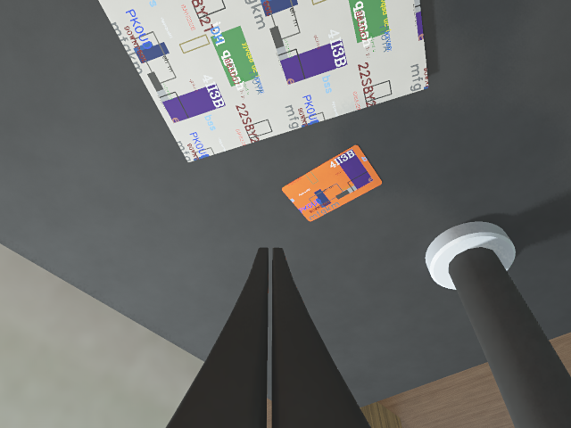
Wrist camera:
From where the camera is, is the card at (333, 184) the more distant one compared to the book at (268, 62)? Yes.
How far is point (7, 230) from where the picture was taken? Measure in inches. 16.8
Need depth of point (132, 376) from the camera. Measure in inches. 27.1
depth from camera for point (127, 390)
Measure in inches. 26.2
